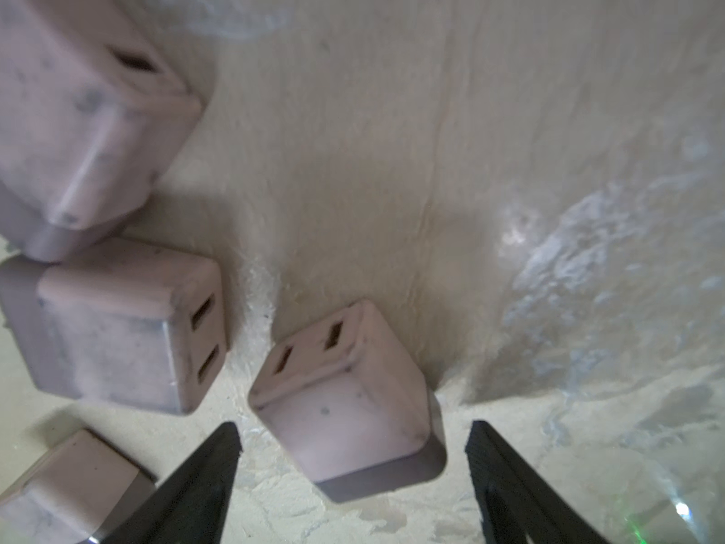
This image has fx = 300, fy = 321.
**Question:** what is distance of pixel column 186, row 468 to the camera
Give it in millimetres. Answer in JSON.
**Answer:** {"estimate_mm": 74}

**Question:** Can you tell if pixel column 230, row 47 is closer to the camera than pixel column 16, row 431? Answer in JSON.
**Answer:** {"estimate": true}

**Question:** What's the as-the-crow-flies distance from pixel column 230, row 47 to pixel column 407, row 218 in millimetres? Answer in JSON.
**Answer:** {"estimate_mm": 55}

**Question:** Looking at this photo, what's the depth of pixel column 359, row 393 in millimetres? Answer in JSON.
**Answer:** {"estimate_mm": 73}

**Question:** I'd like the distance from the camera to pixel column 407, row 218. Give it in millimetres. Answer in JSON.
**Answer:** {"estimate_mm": 81}

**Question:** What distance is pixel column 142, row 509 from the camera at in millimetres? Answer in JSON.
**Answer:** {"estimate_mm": 62}

